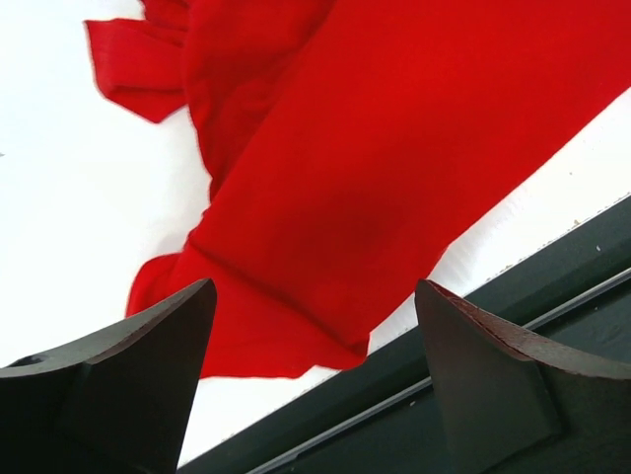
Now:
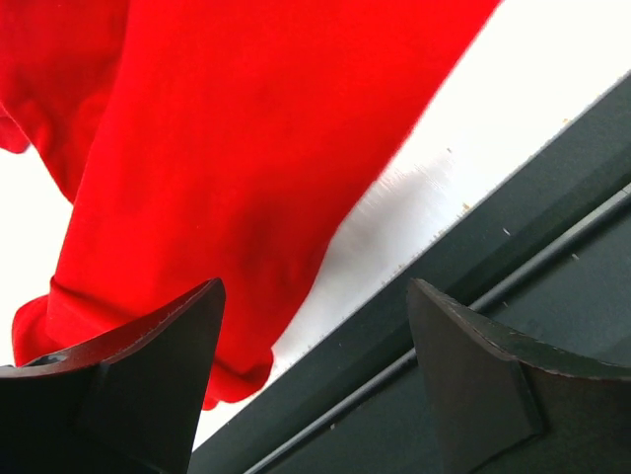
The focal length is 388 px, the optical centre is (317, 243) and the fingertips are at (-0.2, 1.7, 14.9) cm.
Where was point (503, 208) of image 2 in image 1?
[606, 225]
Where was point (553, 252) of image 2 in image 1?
out of view
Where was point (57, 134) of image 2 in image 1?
[214, 113]
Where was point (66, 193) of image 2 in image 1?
[208, 165]
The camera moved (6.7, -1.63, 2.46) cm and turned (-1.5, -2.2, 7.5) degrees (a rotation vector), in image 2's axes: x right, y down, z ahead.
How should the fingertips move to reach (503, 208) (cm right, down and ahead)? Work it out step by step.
In image 1: (606, 225)
Lens distortion: small
Without the rotation = (606, 225) rotated by (1.5, 2.2, -7.5) degrees = (625, 174)
Shift in x = 625 - 503 = 122 px
Pixels from centre = 625 - 317 = 308 px
Depth = (focal length * move right - pixels from centre * move ahead) / shift = (388 * 6.7 - 308 * 2.46) / 122 = (2599.6 - 757.68) / 122 = 1841.92 / 122 = 15.1 cm
Right of the camera = (x - centre x) * depth / focal length = (503 - 317) * 15.1 / 388 = 7.2 cm
Down from the camera = (y - centre y) * depth / focal length = (208 - 243) * 15.1 / 388 = -1.4 cm
Offset = (right, down, depth) - fingertips = (7.2, -1.4, 15.1) - (-0.2, 1.7, 14.9) = (7.4, -3.1, 0.2) cm
Between the fingers? no
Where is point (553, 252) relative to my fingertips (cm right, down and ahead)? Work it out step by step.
In image 1: out of view, so can't triangulate
Depth ~ 14.9 cm
Right of the camera = (x - centre x) * depth / focal length = (553 - 317) * 14.9 / 388 = 9.1 cm
Down from the camera = (y - centre y) * depth / focal length = (252 - 243) * 14.9 / 388 = 0.3 cm
Offset = (right, down, depth) - fingertips = (9.1, 0.3, 14.9) - (-0.2, 1.7, 14.9) = (9.3, -1.4, 0.0) cm
Between the fingers? no
